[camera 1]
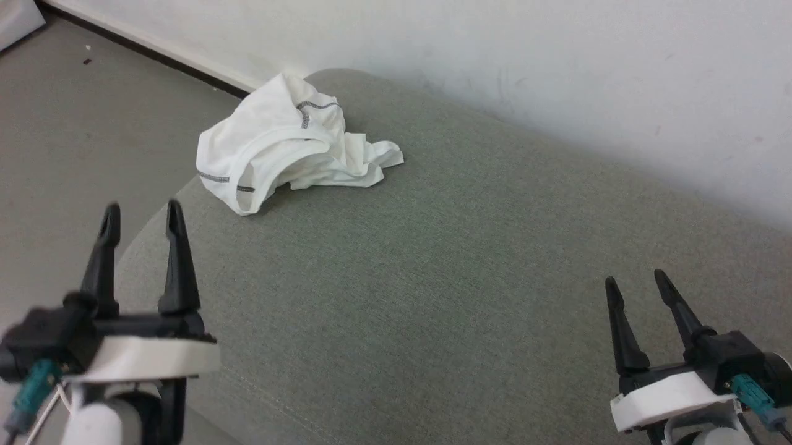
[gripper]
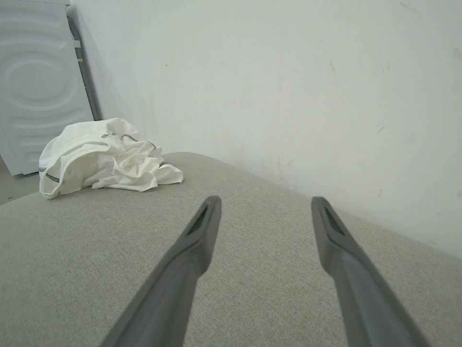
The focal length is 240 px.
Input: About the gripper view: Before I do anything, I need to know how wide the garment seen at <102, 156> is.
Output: Roughly 13.0 cm.
